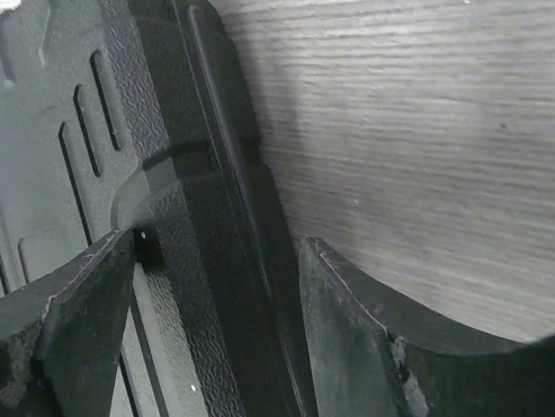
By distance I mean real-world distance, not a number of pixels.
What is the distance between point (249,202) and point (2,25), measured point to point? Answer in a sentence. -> Measured point to point, point (249,202) and point (2,25) are 12.3 cm apart.
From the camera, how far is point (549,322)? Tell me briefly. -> Point (549,322) appears at a camera distance of 14.5 cm.
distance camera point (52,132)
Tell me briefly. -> Point (52,132) has a depth from the camera of 16.3 cm.
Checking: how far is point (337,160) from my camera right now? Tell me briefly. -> From the lens, point (337,160) is about 17.6 cm away.
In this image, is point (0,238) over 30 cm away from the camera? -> no
